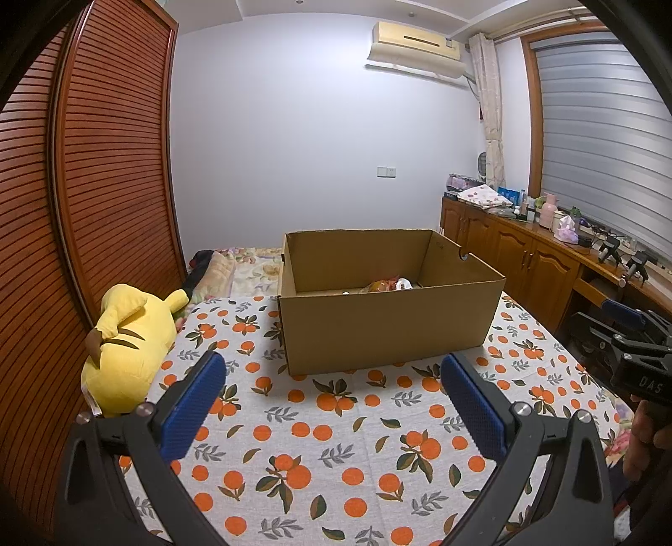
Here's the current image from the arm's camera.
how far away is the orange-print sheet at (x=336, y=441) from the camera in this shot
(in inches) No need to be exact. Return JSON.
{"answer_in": 9}
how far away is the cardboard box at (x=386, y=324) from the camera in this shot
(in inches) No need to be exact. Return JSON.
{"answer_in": 12}
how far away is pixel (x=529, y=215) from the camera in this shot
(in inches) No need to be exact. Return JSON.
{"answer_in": 57}
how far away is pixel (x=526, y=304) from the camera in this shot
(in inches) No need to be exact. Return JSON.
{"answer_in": 51}
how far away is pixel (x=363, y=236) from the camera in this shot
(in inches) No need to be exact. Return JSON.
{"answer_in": 19}
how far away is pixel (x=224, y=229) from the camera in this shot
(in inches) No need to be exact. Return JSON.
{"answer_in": 82}
